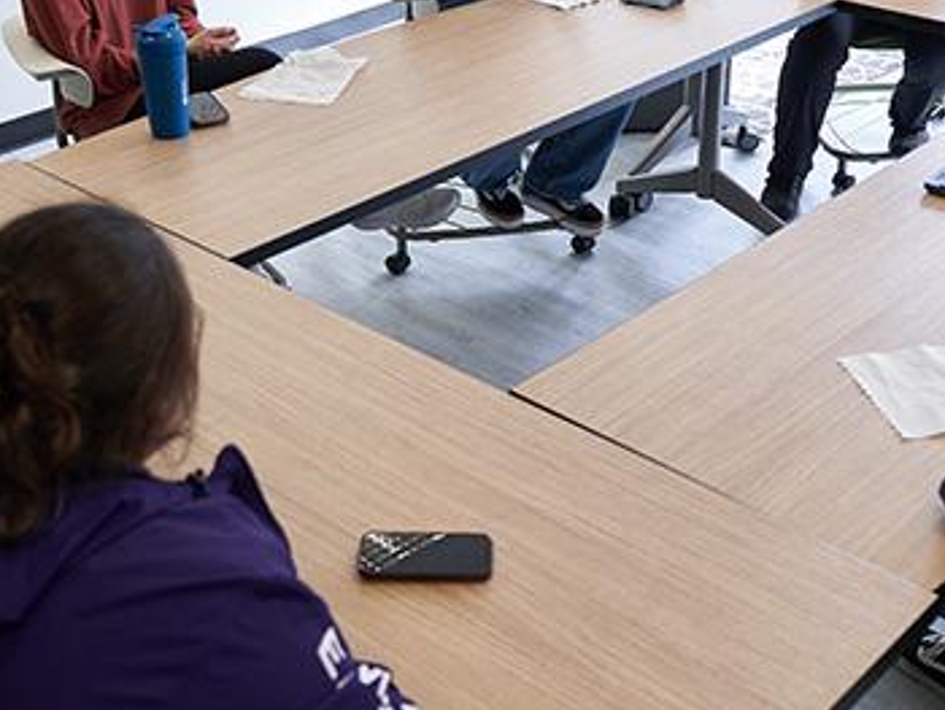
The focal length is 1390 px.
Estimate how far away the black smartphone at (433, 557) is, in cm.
140.1
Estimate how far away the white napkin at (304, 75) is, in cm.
277.0
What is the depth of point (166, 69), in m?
2.449
